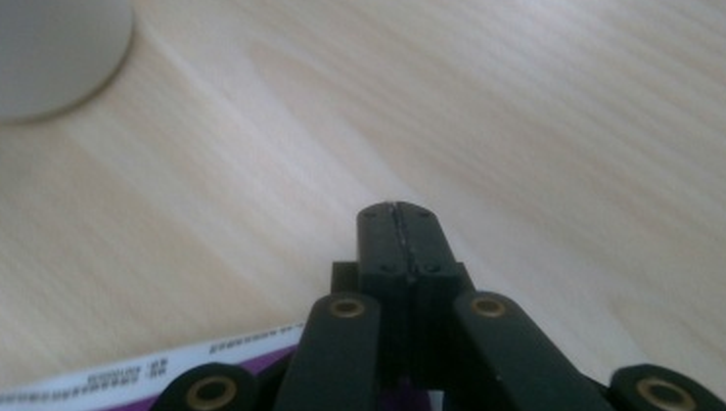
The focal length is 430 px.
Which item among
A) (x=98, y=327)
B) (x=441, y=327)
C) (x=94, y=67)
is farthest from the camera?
(x=94, y=67)

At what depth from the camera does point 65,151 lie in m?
0.142

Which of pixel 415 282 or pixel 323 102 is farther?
pixel 323 102

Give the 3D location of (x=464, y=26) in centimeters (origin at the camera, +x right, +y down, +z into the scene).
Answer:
(3.9, -6.9, 16.5)

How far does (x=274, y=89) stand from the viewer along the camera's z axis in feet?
0.501

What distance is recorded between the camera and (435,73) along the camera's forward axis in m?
0.157

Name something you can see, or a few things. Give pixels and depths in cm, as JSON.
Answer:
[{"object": "tube", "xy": [114, 390], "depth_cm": 9.4}]

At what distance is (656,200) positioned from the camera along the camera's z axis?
14.5 centimetres

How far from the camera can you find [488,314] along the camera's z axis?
70 mm

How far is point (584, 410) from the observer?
4.9cm

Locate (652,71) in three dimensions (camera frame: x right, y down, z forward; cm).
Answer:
(10.9, -5.0, 16.1)

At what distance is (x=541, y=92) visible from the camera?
0.156m

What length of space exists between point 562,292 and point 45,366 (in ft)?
0.516

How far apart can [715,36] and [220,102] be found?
0.190m

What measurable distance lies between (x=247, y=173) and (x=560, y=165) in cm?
10.7

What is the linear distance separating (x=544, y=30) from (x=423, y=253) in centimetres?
12.6

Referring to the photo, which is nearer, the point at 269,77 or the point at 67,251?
the point at 67,251

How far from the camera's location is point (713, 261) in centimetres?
13.9
